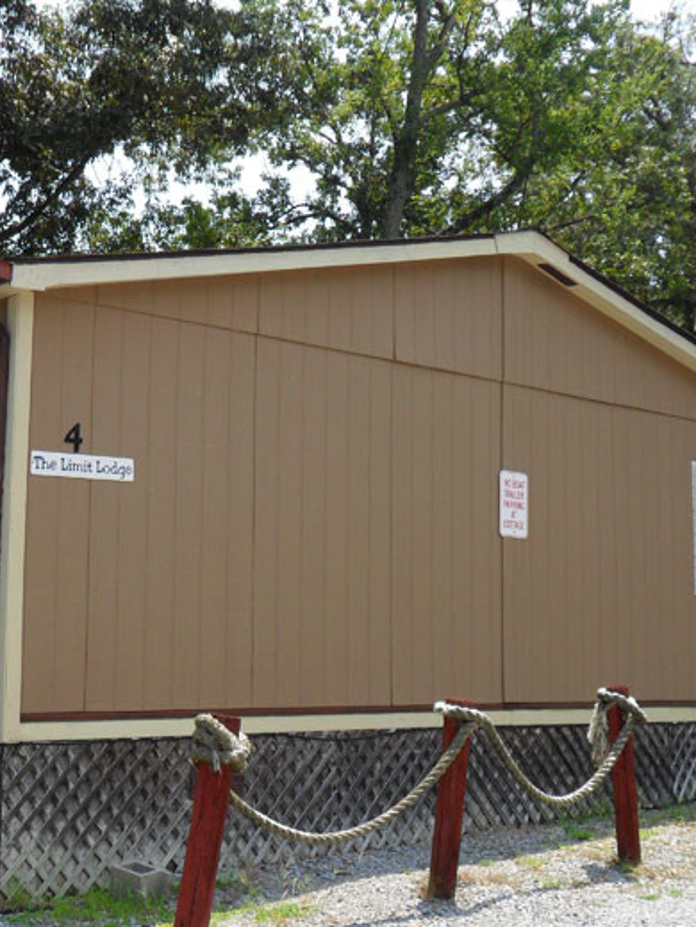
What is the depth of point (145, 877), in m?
6.551
